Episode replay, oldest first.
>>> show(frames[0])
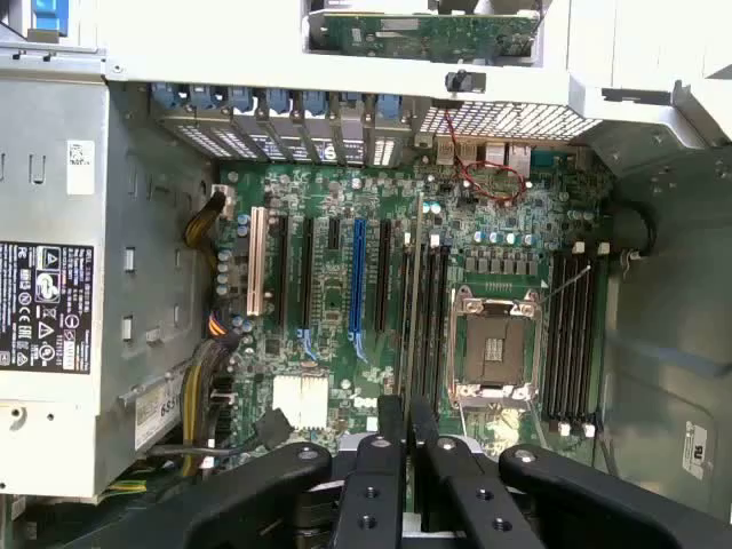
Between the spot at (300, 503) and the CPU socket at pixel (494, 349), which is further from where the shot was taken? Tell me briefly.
The CPU socket at pixel (494, 349), I'd say.
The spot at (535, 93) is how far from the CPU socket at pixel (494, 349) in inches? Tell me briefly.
8.5 inches
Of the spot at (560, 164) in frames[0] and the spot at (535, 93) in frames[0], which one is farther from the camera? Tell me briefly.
The spot at (560, 164) in frames[0].
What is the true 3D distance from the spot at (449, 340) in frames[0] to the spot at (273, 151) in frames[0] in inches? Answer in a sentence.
I get 7.9 inches.
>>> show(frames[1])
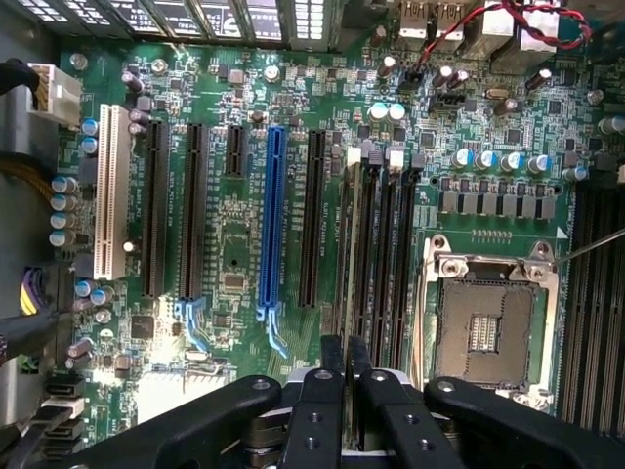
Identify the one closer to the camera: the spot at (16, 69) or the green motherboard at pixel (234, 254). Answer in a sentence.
Pretty sure it's the spot at (16, 69).
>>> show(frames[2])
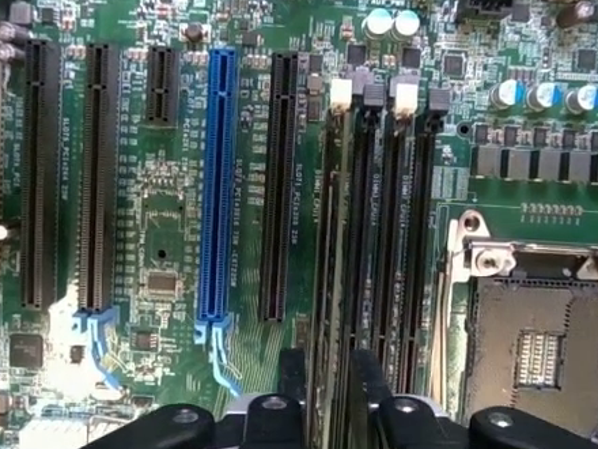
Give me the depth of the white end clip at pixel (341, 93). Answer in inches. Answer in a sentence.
The camera is 6.5 inches from the white end clip at pixel (341, 93).
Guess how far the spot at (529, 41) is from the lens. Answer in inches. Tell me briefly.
Somewhere near 7.2 inches.
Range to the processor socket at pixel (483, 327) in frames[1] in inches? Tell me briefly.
Roughly 8.0 inches from the viewpoint.
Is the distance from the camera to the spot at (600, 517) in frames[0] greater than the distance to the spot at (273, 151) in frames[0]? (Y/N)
N
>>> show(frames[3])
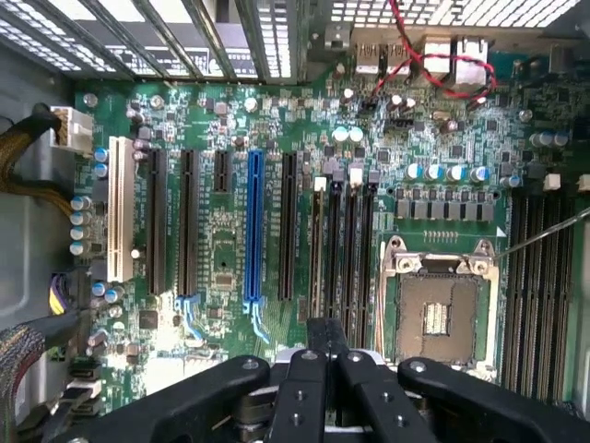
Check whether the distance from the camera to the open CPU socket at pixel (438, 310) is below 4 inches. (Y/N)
N
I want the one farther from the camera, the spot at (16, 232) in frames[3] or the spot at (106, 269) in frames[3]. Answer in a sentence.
The spot at (106, 269) in frames[3] sits farther back.
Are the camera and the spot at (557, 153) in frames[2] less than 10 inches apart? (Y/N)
Y
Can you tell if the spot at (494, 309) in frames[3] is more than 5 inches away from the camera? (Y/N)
Y
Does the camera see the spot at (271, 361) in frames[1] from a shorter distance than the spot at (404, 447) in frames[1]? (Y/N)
N
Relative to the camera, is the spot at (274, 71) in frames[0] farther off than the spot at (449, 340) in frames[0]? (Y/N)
N
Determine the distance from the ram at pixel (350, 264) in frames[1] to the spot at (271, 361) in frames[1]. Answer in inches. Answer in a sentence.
My estimate is 2.7 inches.
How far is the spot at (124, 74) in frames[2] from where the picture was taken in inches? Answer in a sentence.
It's 7.0 inches away.
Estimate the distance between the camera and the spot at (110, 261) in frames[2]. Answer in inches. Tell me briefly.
Depth: 7.1 inches.
